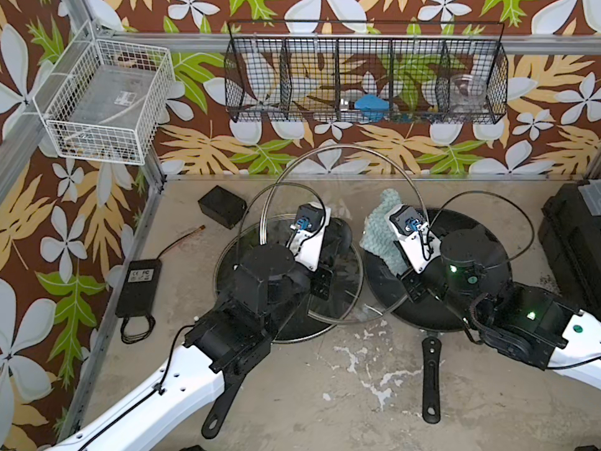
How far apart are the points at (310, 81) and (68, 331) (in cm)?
70.7
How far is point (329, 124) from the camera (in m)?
1.147
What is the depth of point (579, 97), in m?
1.081
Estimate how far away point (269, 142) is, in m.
1.186
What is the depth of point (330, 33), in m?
0.946
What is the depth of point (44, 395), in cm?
81.8
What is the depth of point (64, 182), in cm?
87.0
